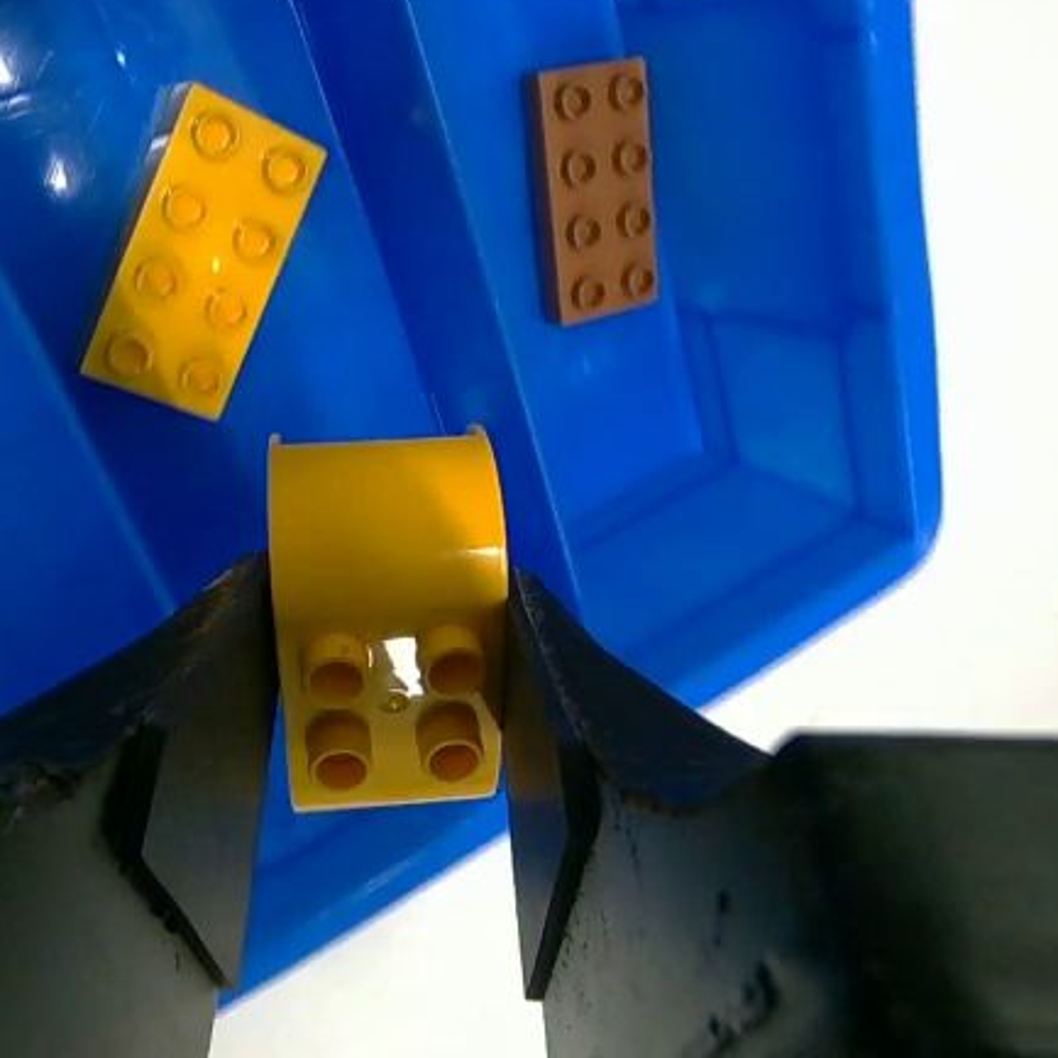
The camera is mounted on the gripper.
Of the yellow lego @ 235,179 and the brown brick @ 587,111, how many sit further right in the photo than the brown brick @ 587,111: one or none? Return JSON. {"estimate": "none"}
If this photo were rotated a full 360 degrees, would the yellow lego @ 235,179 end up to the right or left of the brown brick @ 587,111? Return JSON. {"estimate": "left"}
